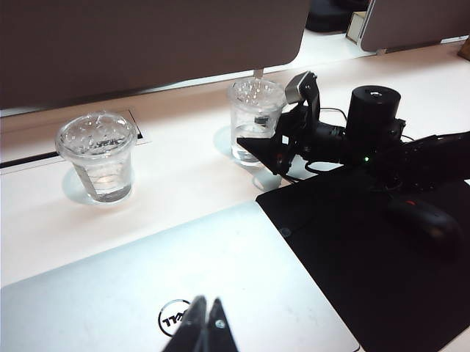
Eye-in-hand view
How far should the hand move laterally to line up with the laptop seen at 118,300? Tell me briefly.
Answer: It comes to 5.0 in to the left.
Robot, how far forward along the approach axis is the laptop seen at 118,300 from your fingertips? Tell me briefly.
Answer: 7.5 in along the approach axis.
